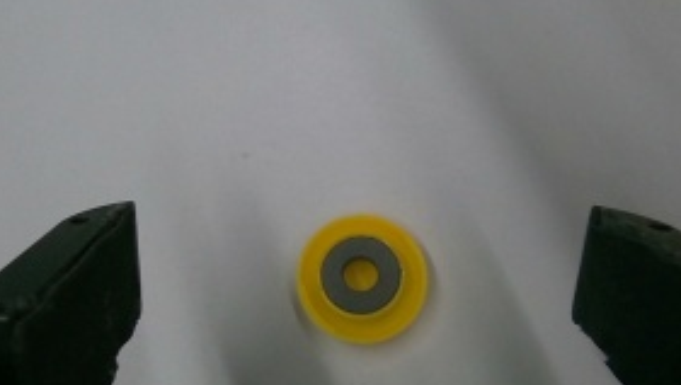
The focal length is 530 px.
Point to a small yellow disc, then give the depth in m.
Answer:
[362, 277], 0.124 m

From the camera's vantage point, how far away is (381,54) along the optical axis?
151 millimetres

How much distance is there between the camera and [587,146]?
137 mm

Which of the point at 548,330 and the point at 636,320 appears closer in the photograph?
the point at 636,320

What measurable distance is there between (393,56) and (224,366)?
0.309 ft

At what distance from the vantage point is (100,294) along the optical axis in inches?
2.92

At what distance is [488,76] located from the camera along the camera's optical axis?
0.146 meters

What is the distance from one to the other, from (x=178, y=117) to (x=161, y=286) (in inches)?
1.90

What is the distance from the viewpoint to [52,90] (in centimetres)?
15.2

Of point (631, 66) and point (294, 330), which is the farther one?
point (631, 66)

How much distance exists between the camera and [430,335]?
0.122 m

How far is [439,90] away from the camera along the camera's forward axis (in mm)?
145

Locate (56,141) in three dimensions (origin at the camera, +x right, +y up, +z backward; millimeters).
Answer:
(-81, 15, -146)

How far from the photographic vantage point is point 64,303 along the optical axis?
0.064m

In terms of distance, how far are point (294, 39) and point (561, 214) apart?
0.284 feet

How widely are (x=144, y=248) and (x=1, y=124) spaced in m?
0.063

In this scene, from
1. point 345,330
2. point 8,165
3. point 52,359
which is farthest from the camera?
point 8,165

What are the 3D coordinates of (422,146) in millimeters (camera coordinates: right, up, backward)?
(21, 12, -139)
